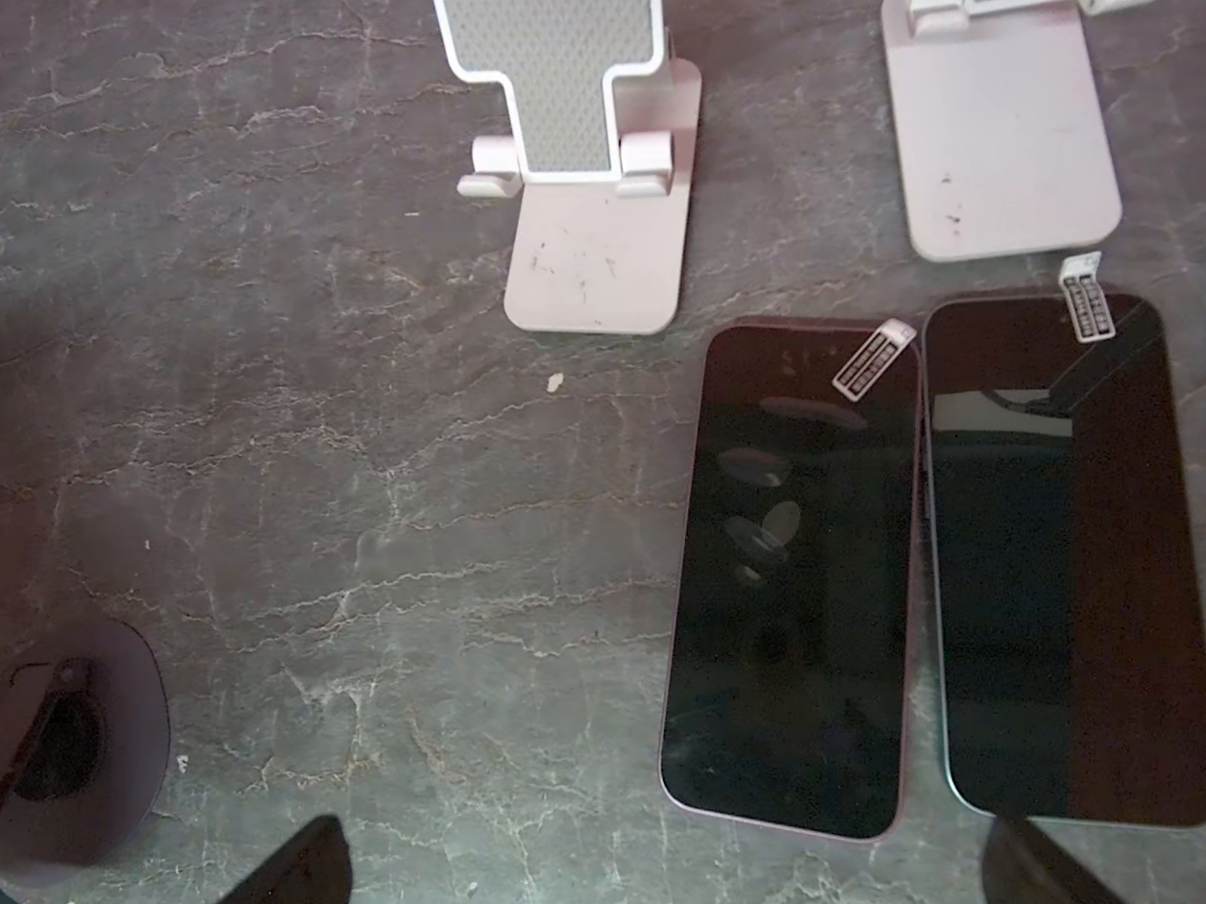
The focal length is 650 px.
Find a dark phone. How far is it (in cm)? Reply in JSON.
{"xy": [792, 625], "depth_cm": 19.9}
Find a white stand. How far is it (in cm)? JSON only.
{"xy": [996, 112], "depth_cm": 22.8}
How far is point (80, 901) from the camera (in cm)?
22.3
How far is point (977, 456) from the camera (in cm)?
20.1
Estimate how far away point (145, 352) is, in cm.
27.4
